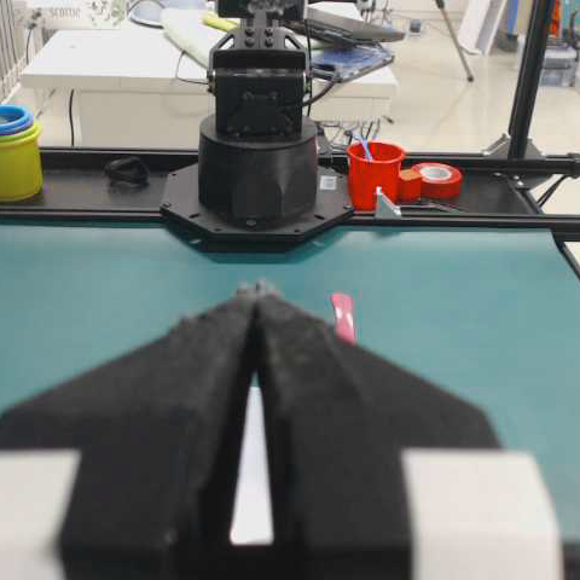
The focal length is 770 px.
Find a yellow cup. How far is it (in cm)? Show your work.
Position in the image: (1, 158)
Endpoints: (2, 136), (11, 201)
Size in pixels = √((11 - 2)² + (201 - 136)²) = 66 px
Physical size ≈ 7.4 cm
Depth = focal length × physical size / size in pixels = 770 × 7.4 / 66 = 86.3 cm
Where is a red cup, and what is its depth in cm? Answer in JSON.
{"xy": [375, 170], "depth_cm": 83.8}
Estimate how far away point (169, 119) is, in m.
1.464
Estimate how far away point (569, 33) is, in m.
3.839
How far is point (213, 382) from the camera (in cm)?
7.8
